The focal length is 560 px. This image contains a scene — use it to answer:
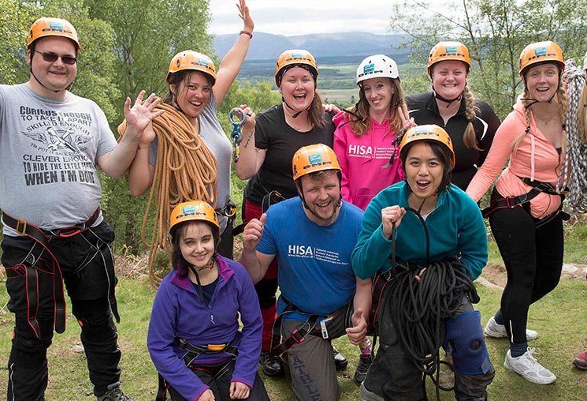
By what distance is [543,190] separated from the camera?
187 inches

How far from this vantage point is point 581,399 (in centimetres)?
454

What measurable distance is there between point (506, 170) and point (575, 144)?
613mm

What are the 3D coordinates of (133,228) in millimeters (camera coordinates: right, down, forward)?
(-8314, 1474, 29943)

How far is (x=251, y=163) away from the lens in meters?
5.06

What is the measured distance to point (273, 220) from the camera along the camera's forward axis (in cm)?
481

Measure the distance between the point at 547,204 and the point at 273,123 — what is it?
2.56 meters

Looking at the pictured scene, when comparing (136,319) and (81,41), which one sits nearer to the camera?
(136,319)

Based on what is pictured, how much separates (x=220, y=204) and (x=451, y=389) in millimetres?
2477

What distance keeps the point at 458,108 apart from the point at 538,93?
0.70 metres

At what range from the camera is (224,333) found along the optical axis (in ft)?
14.8

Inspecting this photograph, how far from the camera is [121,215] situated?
1162 inches

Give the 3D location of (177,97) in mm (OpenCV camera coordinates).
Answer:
(-953, -849, 4754)

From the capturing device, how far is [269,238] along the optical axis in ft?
15.9

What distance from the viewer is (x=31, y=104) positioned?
14.0ft

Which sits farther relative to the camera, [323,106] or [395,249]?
[323,106]

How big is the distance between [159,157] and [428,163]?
7.03ft

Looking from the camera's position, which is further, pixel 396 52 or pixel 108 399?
pixel 396 52

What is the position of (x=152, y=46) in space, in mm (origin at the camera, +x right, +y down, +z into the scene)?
(-7465, -8181, 30728)

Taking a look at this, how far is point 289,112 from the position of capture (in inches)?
208

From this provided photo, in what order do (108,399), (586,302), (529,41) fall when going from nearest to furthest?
(108,399), (586,302), (529,41)

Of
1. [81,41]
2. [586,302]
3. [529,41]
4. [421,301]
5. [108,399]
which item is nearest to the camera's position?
[421,301]

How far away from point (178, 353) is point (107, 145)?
174 cm
